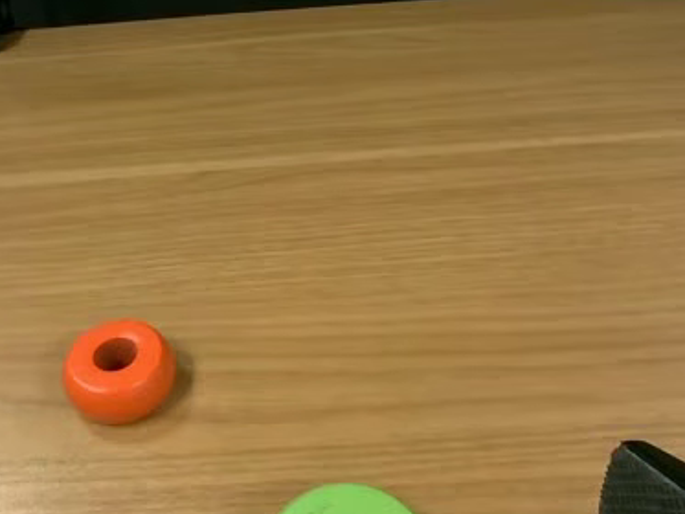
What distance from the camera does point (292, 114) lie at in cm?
45.5

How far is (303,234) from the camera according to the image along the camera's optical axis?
1.187 feet

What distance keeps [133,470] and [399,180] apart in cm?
21.4

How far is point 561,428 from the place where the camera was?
0.904ft

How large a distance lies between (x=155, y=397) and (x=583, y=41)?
1.380 ft

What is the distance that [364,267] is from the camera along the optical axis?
1.126 feet

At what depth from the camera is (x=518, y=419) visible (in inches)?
10.97

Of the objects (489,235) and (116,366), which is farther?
(489,235)

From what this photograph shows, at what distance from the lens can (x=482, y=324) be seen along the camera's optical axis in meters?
0.315

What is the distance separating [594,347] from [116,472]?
0.195 m

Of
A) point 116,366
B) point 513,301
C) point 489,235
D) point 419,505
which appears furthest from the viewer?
point 489,235

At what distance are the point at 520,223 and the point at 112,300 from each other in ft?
0.667

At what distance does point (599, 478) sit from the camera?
261mm

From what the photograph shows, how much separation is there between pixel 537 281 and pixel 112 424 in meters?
0.196

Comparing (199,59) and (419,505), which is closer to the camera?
(419,505)

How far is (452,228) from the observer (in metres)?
0.365

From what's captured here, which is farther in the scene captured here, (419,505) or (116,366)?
(116,366)

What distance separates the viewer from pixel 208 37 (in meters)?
0.551

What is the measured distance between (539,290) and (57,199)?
10.07 inches

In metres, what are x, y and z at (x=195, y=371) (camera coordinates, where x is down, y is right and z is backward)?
(0.047, -0.061, -0.292)

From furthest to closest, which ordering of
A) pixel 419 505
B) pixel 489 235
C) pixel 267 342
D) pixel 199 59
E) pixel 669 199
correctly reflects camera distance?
pixel 199 59, pixel 669 199, pixel 489 235, pixel 267 342, pixel 419 505

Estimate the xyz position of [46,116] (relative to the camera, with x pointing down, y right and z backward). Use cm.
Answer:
(-9.4, -19.8, -45.5)

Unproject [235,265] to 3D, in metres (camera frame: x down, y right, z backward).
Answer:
(0.004, -0.052, -0.342)
